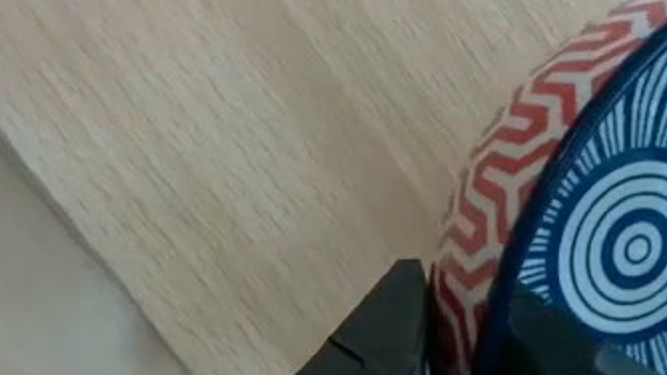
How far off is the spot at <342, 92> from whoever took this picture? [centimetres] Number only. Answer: 15.7
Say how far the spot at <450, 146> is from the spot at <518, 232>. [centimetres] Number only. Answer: 7.5
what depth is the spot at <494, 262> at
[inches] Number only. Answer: 3.4
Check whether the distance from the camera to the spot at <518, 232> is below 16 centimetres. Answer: yes
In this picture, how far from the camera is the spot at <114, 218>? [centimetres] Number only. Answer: 15.4
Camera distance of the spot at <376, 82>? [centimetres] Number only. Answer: 15.7
